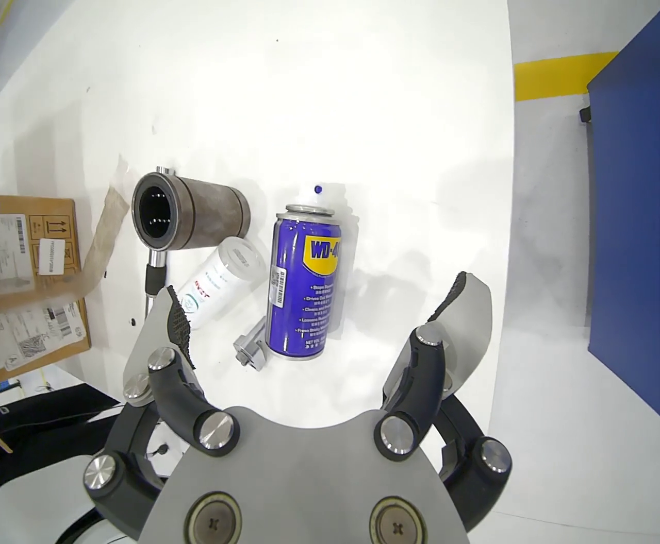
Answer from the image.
Input: If I'm looking through this camera, how far away is the spray can at column 303, row 278? Measure in cm. Number only.
Output: 15.2
Input: How distant is the cylinder at column 192, row 213 from the spray can at column 303, row 278? Measure in cm. Number only.
Output: 8.2
Input: Give the depth of the cylinder at column 192, row 213 relative to the camera. Measure in cm. Number only.
Output: 15.8
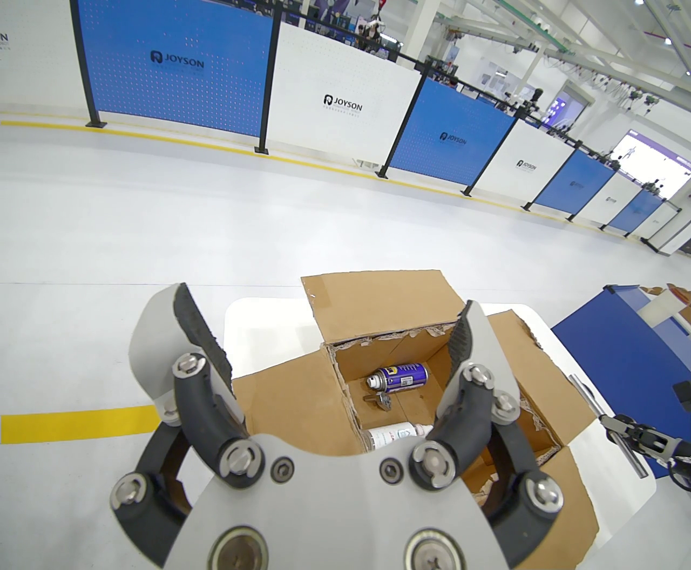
Input: If I'm looking through this camera, how far away is the small metal fitting at column 381, row 399? Measure in cm. Number only.
Output: 46.0
Input: How distant is the small metal fitting at column 381, row 399 from pixel column 81, row 279? Measure in cm. Number only.
Output: 150.0
Input: Give the depth of pixel column 538, row 197 relative to the camera. Measure in cm. Number only.
Output: 429.4
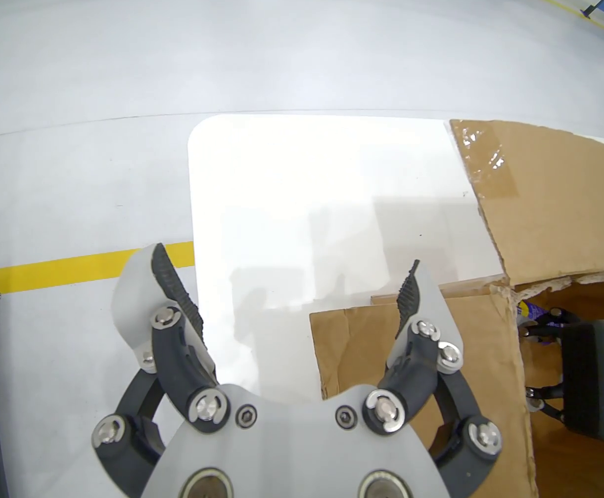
Input: If I'm looking through this camera, how far away is the table at column 284, row 183? Measure in cm. Number only.
Output: 30.1
Input: How distant is the table at column 284, row 183 from pixel column 178, row 232? Measure in cm. Number only.
Output: 77.9
Input: Give the depth of pixel column 438, row 61 relative to the camera. Measure in cm. Number only.
Output: 151.4
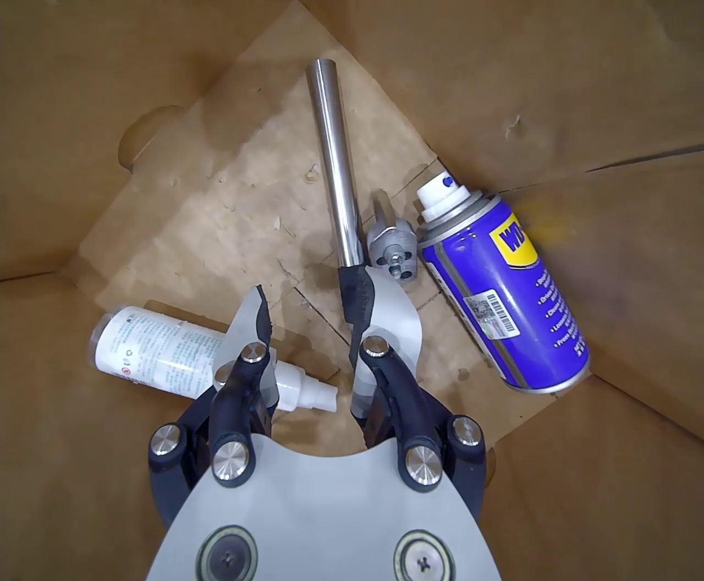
Input: If I'm looking through this camera, how far away is the tube at column 335, row 165? Measure in cm. Number only.
Output: 13.7
Input: How distant is pixel column 145, row 240 from the tube at column 335, row 165? Measure in cm. Number only.
Output: 11.8
Input: Give the depth of pixel column 563, row 460 relative to the camera. Measure in cm. Number only.
Output: 14.1
